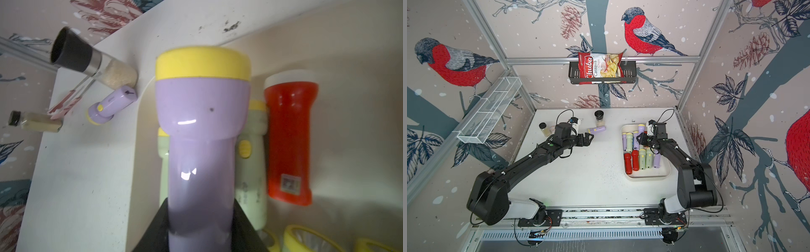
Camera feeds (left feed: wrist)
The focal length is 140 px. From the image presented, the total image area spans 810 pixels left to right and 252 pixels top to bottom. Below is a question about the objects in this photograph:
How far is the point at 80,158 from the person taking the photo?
0.388 m

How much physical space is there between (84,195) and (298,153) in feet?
1.501

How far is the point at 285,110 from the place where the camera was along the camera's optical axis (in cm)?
13.6

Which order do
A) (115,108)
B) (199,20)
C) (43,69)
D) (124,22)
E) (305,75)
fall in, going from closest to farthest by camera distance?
(305,75)
(199,20)
(115,108)
(124,22)
(43,69)

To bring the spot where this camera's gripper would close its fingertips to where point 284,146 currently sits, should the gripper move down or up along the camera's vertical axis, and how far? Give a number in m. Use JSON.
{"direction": "up", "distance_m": 0.031}

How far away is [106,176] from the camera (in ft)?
1.042

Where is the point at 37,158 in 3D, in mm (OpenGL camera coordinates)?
(-625, -122, -541)

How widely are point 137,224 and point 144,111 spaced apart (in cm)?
12.8

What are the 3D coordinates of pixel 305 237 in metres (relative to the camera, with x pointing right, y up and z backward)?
(0.104, -0.104, -0.139)

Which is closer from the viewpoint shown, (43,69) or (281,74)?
(281,74)

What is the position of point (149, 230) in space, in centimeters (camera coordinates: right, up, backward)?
(-2.4, -4.7, -6.7)

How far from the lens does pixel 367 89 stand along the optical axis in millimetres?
139

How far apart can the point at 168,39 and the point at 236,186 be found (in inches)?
11.61

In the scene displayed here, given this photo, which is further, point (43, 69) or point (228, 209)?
point (43, 69)

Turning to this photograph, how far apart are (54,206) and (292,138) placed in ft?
2.008

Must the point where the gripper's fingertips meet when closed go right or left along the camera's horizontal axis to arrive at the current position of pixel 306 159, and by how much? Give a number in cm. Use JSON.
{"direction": "right", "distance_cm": 9.7}

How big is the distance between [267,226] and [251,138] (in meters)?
0.096

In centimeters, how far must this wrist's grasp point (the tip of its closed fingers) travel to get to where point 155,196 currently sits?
11.9

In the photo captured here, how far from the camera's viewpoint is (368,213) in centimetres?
12.4

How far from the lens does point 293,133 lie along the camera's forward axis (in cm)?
13.3

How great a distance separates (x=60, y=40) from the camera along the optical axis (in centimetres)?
24.3

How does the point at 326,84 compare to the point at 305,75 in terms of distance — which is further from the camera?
the point at 326,84

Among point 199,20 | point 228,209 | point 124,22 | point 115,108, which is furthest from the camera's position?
point 124,22

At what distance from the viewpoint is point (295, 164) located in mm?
130

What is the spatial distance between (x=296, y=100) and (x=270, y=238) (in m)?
0.127

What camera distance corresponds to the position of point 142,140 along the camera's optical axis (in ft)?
0.601

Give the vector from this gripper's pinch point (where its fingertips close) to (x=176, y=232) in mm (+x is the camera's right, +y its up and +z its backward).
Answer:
(-12, 2, 28)
